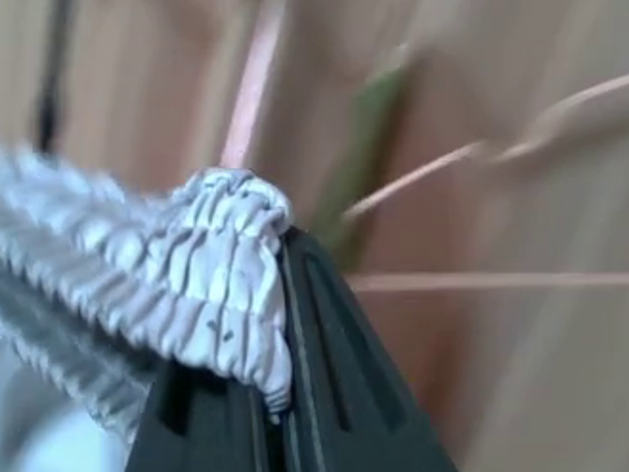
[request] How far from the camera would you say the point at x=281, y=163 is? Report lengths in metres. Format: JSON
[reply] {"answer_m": 0.632}
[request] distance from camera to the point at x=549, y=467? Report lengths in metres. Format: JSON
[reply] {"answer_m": 0.593}
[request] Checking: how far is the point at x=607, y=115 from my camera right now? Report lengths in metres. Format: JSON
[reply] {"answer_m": 0.500}
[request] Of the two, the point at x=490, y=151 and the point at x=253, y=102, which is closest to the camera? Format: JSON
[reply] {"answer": "point at x=490, y=151"}
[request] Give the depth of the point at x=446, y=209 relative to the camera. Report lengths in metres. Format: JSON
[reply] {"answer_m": 0.571}
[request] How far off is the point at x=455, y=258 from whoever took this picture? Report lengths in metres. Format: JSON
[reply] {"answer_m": 0.580}
